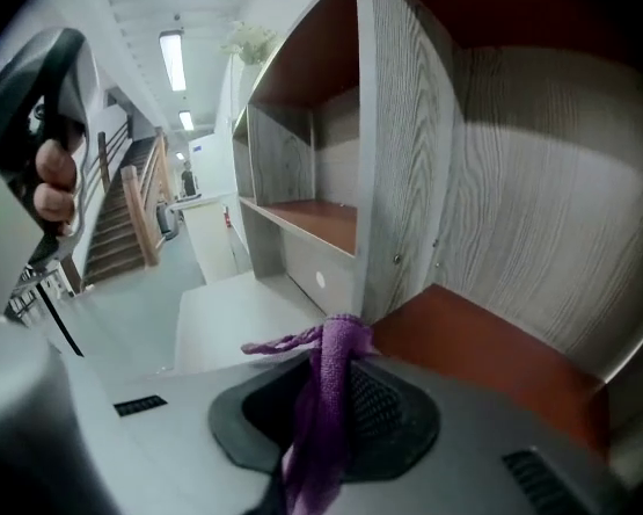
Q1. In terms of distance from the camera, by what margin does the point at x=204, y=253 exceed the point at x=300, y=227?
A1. 38.2 inches

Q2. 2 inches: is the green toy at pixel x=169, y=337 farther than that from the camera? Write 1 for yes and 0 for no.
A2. No green toy in view, so I can't say.

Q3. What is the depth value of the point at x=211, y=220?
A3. 43.5 inches

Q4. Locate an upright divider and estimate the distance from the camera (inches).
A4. x=403, y=162, 3.6 inches

